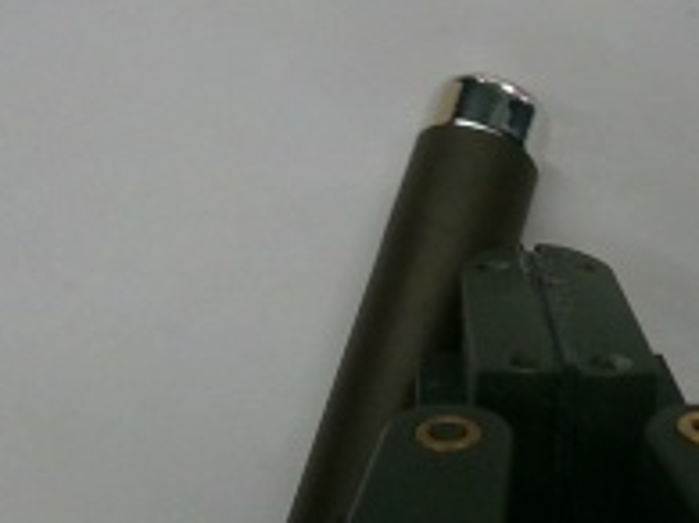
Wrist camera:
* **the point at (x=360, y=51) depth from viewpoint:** 14.1 cm
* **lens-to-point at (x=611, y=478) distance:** 7.4 cm
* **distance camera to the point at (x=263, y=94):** 14.1 cm
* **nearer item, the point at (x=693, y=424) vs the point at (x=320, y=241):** the point at (x=693, y=424)
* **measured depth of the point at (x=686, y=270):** 11.2 cm
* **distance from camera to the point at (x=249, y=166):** 13.6 cm
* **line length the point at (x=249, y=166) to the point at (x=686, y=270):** 7.3 cm
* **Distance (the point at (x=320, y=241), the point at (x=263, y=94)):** 3.1 cm
